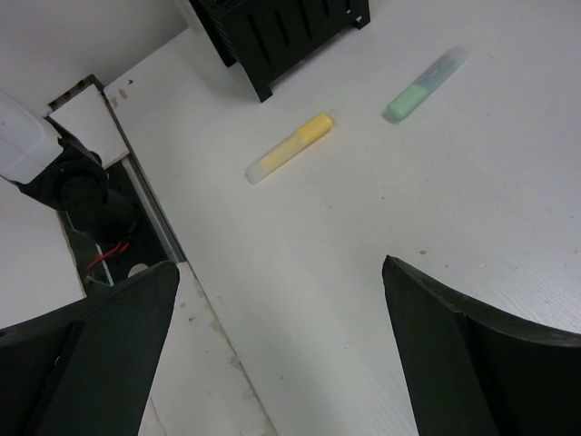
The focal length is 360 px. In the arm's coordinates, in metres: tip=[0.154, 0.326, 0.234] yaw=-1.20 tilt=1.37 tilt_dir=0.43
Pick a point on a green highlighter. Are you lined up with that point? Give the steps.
Green highlighter: at (427, 84)
Spot straight below the gripper: (349, 344)
Error right in the picture ≈ 0.113 m
Error up in the picture ≈ 0.272 m
Picture right, in the arm's axes = (cos(yaw), sin(yaw)) = (cos(-1.20), sin(-1.20)) = (0.362, -0.932)
Picture up, in the arm's axes = (-sin(yaw), cos(yaw)) = (0.932, 0.362)
Move = error right × picture right + error up × picture up = 0.113 × (0.362, -0.932) + 0.272 × (0.932, 0.362) = (0.294, -0.007) m
Goal = tip + move = (0.154, 0.326) + (0.294, -0.007) = (0.448, 0.319) m
Distance to move = √(0.294² + (-0.007)²) = 0.294 m
Lined up (within 0.02 m)? 0.294 ≥ 0.02, so no
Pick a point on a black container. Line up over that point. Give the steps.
Black container: at (269, 35)
Spot straight below the gripper: (349, 344)
Error right in the picture ≈ -0.054 m
Error up in the picture ≈ 0.329 m
Picture right, in the arm's axes = (cos(yaw), sin(yaw)) = (cos(-1.20), sin(-1.20)) = (0.362, -0.932)
Picture up, in the arm's axes = (-sin(yaw), cos(yaw)) = (0.932, 0.362)
Move = error right × picture right + error up × picture up = -0.054 × (0.362, -0.932) + 0.329 × (0.932, 0.362) = (0.287, 0.169) m
Goal = tip + move = (0.154, 0.326) + (0.287, 0.169) = (0.441, 0.495) m
Distance to move = √(0.287² + 0.169²) = 0.333 m
Lined up before the move (within 0.02 m)? 0.333 ≥ 0.02, so no
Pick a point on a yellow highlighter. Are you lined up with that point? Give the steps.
Yellow highlighter: at (321, 123)
Spot straight below the gripper: (349, 344)
Error right in the picture ≈ -0.010 m
Error up in the picture ≈ 0.244 m
Picture right, in the arm's axes = (cos(yaw), sin(yaw)) = (cos(-1.20), sin(-1.20)) = (0.362, -0.932)
Picture up, in the arm's axes = (-sin(yaw), cos(yaw)) = (0.932, 0.362)
Move = error right × picture right + error up × picture up = -0.010 × (0.362, -0.932) + 0.244 × (0.932, 0.362) = (0.224, 0.098) m
Goal = tip + move = (0.154, 0.326) + (0.224, 0.098) = (0.378, 0.424) m
Distance to move = √(0.224² + 0.098²) = 0.244 m
Lined up (within 0.02 m)? 0.244 ≥ 0.02, so no
